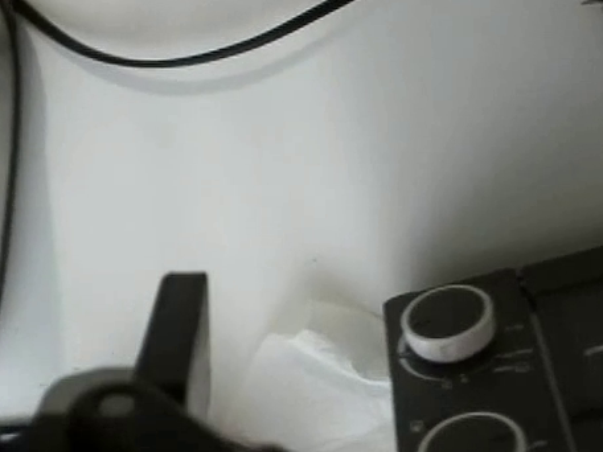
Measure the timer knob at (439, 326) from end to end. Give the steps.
Physical size ≈ 4.2 cm
Opposite edges: (403, 336), (493, 313)
Size in the image = sqrt((493 - 403)^2 + (336 - 313)^2) = 93 px
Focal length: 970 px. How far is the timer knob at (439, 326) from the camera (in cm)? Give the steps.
Distance from the camera = focal length * physical size / size in the image = 970 * 4.2 / 93 = 43.8 cm
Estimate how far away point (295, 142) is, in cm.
49.9
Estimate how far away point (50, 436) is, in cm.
11.6
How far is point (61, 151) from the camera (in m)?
0.512
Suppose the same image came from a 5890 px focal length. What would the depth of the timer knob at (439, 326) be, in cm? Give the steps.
Distance from the camera = focal length * physical size / size in the image = 5890 * 4.2 / 93 = 266.0 cm
